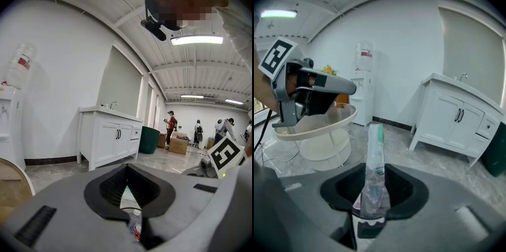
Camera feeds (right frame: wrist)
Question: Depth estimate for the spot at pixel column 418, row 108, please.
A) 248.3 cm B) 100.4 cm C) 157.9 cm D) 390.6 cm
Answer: B

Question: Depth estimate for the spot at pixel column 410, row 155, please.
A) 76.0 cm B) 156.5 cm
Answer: A

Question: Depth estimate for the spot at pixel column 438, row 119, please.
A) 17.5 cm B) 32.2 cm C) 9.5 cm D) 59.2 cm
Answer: D

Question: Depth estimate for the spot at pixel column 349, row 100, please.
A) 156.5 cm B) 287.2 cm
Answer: A

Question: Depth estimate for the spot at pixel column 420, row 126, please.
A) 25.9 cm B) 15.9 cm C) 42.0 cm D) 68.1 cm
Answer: D

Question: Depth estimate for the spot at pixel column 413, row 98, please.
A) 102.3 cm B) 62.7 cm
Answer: A

